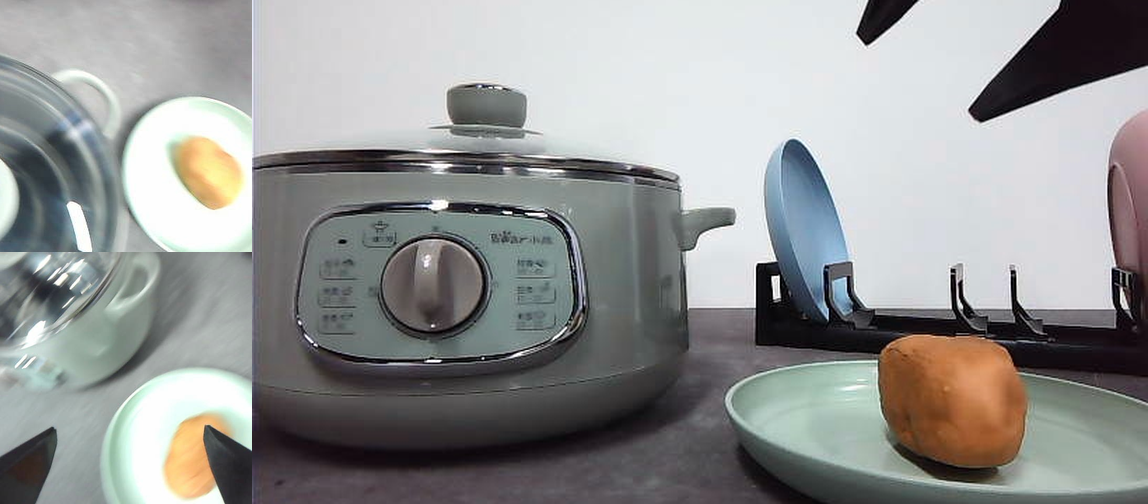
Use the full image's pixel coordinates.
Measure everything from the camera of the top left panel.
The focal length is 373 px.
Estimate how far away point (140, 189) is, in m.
0.447
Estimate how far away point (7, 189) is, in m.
0.242
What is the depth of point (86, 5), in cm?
48.7
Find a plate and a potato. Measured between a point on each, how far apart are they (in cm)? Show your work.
Plate: pixel (152, 193), depth ≈ 45.1 cm
Potato: pixel (207, 171), depth ≈ 42.5 cm
Gap in the image plane ≈ 6.3 cm
Depth gap = 45.1 − 42.5 = 2.6 cm
Straight-line distance = √(gap in the image plane² + depth gap²) = √(6.3² + 2.6²) = 6.8 cm
